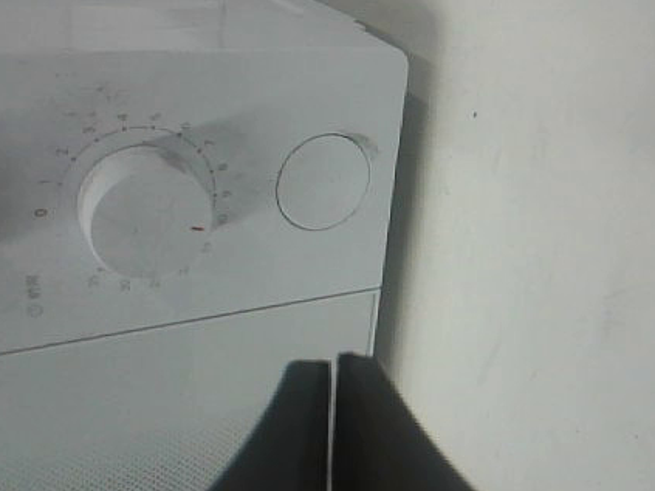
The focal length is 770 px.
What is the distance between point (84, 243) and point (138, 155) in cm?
3.4

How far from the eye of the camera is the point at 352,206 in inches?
10.70

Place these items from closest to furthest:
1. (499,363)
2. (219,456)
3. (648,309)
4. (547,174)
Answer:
1. (648,309)
2. (547,174)
3. (499,363)
4. (219,456)

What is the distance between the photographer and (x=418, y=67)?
0.935ft

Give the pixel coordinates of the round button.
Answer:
(325, 180)

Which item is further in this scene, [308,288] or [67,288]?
[308,288]

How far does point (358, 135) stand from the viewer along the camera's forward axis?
0.855ft

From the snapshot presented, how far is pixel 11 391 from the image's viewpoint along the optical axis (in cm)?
25.0

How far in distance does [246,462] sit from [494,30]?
0.625 feet

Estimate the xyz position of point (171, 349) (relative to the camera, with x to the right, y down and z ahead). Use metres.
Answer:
(-0.054, 0.036, 0.268)

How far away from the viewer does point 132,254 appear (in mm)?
226

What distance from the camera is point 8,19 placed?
238 millimetres

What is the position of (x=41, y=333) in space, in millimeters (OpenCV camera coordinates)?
(-90, 28, 245)

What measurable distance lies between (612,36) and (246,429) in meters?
0.191

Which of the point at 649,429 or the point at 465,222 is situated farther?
the point at 465,222

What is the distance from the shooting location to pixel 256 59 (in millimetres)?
234

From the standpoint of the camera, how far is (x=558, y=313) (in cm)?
23.0

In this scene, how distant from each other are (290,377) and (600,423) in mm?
140
